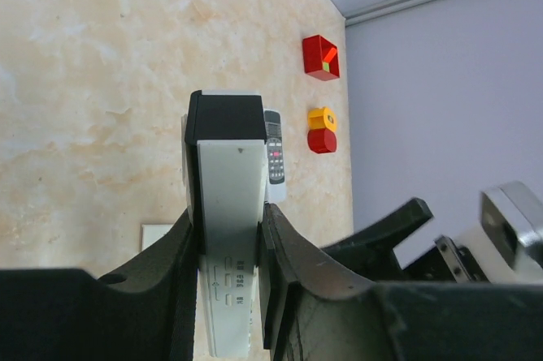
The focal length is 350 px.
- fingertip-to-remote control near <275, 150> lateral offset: Right 57mm.
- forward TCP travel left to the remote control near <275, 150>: 255mm.
